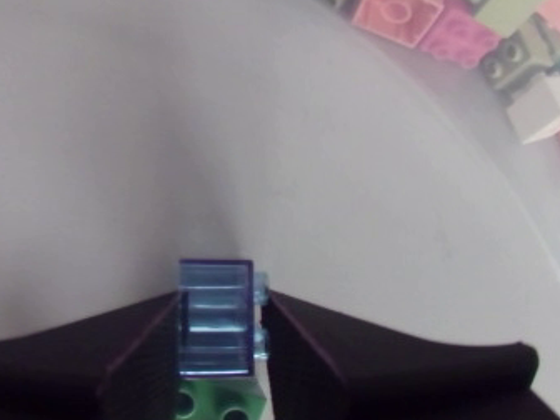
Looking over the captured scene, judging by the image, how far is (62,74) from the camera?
13.0 centimetres

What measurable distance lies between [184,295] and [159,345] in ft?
0.088

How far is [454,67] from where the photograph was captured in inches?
6.26

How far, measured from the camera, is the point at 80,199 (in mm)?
121

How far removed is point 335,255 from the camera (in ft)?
0.437

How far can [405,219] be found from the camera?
14.1 centimetres

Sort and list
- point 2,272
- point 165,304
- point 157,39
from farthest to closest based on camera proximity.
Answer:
1. point 157,39
2. point 2,272
3. point 165,304

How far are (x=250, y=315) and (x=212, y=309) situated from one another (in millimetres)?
10

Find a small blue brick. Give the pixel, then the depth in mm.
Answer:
(217, 315), 98 mm

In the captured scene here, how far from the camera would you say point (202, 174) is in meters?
0.131

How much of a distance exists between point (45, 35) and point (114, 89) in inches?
1.94

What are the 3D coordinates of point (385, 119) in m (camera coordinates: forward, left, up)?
(0.149, -0.044, 0.037)

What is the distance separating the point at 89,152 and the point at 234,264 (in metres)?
0.072

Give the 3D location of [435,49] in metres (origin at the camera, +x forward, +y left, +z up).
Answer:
(0.153, -0.074, 0.072)

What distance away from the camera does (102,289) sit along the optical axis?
11.7 cm

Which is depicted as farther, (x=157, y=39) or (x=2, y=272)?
(x=157, y=39)

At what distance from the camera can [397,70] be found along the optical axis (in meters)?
0.156

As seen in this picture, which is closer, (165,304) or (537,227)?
(165,304)
